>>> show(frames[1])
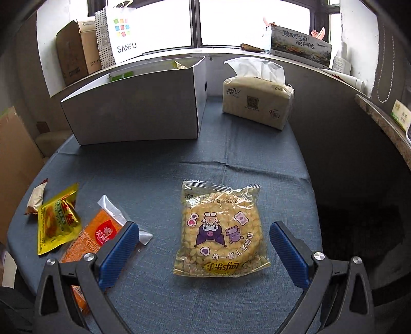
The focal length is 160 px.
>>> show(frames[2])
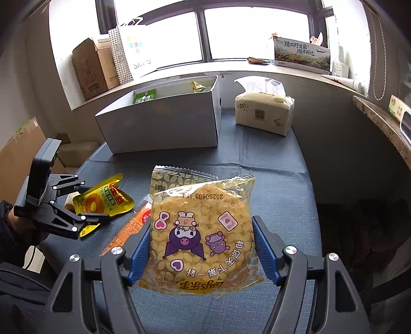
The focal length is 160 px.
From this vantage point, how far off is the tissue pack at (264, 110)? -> 31.4 cm
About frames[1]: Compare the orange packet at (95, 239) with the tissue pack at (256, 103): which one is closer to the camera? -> The orange packet
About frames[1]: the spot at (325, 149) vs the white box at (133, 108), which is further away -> The spot at (325, 149)
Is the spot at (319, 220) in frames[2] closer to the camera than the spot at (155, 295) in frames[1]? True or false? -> False
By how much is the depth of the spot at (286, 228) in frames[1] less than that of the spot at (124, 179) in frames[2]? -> 20.3 cm
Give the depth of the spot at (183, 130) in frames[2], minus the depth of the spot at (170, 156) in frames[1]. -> 7.4 cm
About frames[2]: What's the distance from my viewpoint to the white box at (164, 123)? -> 30.0 cm
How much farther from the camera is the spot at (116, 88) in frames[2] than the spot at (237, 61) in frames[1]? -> 37.6 cm
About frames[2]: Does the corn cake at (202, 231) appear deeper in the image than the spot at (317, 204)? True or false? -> False
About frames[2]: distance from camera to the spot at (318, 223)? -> 17.6 cm
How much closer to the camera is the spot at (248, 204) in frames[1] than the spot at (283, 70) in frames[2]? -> 26.7 cm
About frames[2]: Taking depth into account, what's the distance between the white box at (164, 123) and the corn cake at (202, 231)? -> 26.0 cm
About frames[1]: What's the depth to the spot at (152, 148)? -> 25.1 cm
